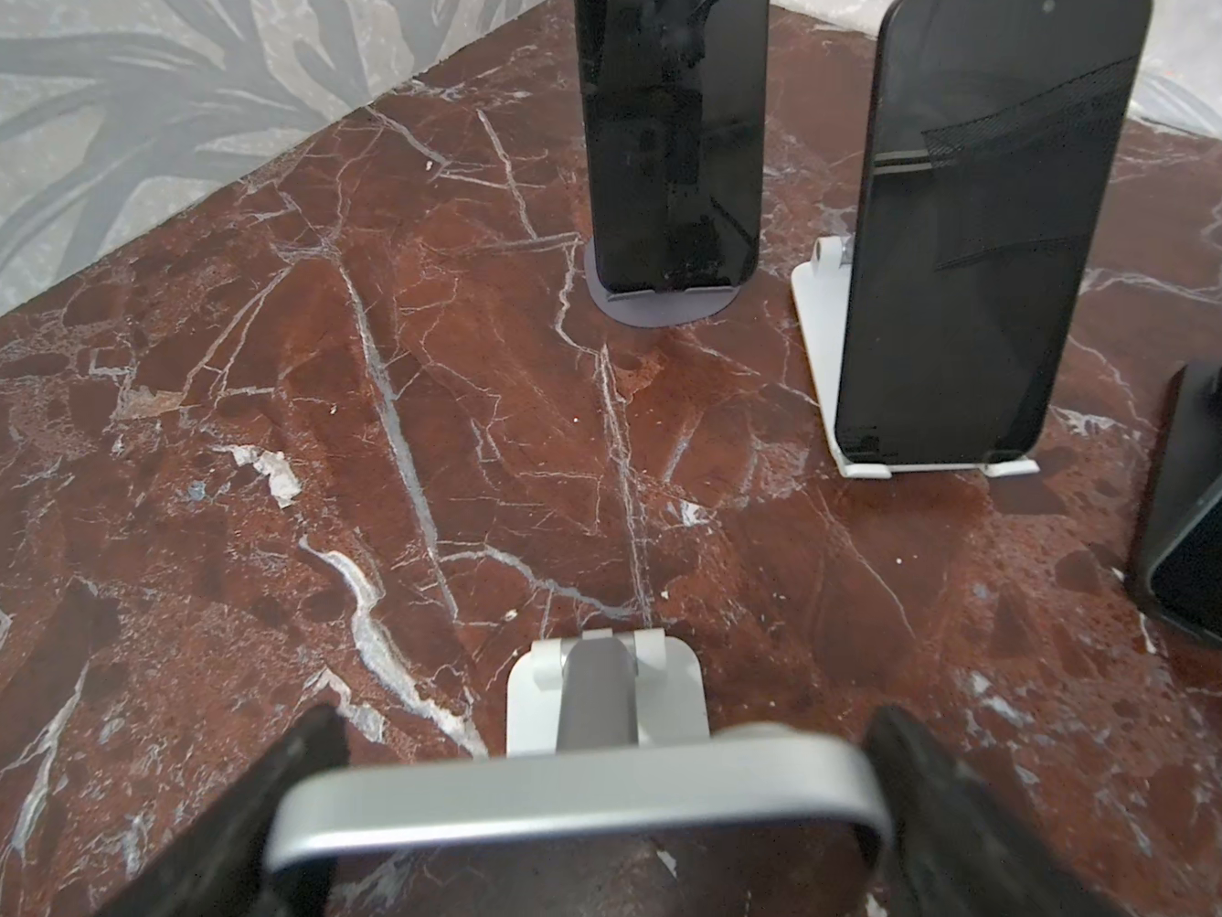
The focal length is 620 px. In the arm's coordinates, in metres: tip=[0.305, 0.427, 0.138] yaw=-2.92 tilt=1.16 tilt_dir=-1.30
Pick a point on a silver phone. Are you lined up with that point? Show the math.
Silver phone: pixel (577, 798)
Where the gripper would land if lowered vertically: (637, 830)
Error right in the image ~ 0.002 m
Error up in the image ~ -0.012 m (measured parallel to the ground, though from here the point appears above the landing spot)
Image right, in the arm's axes = (cos(yaw), sin(yaw)) = (cos(-2.92), sin(-2.92)) = (-0.976, -0.220)
Image up, in the arm's axes = (-sin(yaw), cos(yaw)) = (0.220, -0.976)
Move = error right * image right + error up * image up = 0.002 * (-0.976, -0.220) + (-0.012) * (0.220, -0.976) = (-0.005, 0.011) m
Goal = tip + move = (0.305, 0.427) + (-0.005, 0.011) = (0.300, 0.438) m
Length of the move = sqrt((-0.005)**2 + 0.011**2) = 0.012 m
Lined up (within 0.02 m)? 0.012 < 0.02, so yes
